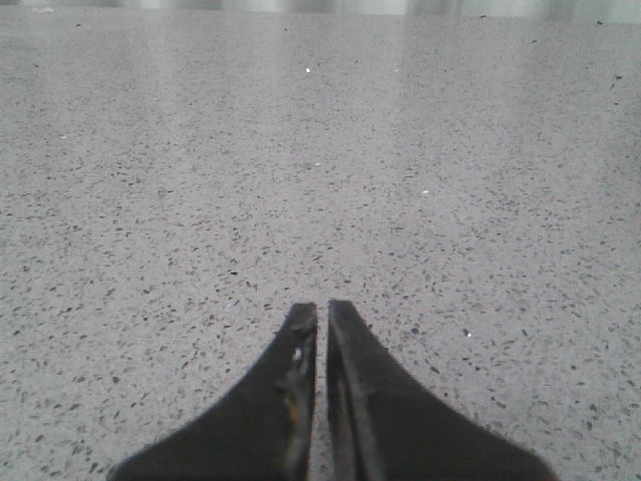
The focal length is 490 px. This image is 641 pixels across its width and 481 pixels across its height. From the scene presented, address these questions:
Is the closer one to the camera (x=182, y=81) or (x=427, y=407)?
(x=427, y=407)

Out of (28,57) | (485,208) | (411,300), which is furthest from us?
(28,57)

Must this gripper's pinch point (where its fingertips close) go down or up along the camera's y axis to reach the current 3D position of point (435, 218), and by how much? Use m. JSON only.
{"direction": "up", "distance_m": 0.034}

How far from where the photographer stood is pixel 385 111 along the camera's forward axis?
13.35 inches

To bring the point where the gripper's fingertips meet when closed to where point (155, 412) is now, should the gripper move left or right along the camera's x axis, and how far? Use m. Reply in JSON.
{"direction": "left", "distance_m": 0.049}

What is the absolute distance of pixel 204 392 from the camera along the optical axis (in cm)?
15.4

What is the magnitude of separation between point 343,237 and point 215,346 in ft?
0.252

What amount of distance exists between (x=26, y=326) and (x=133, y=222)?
0.066m

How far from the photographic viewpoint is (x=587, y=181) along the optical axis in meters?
0.261

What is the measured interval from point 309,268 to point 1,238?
137 millimetres

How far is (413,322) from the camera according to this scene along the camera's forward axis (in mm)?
178

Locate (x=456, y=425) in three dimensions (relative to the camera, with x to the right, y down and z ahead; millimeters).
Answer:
(17, 26, 64)

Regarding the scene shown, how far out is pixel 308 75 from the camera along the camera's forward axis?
1.316 feet

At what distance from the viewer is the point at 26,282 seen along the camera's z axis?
0.639 feet

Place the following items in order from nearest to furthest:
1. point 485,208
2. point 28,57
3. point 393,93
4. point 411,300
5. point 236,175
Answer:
1. point 411,300
2. point 485,208
3. point 236,175
4. point 393,93
5. point 28,57

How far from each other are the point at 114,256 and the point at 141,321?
0.141 feet

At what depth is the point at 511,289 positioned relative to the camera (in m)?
0.193

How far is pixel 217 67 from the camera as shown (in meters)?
0.415

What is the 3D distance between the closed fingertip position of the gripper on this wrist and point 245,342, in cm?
6.0

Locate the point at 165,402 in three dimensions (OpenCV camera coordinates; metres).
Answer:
(-0.047, 0.055, 0.151)

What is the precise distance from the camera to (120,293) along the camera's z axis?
7.48 inches

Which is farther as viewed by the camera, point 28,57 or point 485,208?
point 28,57

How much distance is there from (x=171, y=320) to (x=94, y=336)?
26mm

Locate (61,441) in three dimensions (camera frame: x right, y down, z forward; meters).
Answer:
(-0.073, 0.062, 0.141)

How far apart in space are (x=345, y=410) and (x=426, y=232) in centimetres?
15.0

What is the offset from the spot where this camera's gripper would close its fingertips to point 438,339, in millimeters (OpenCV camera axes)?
(41, 8, 56)
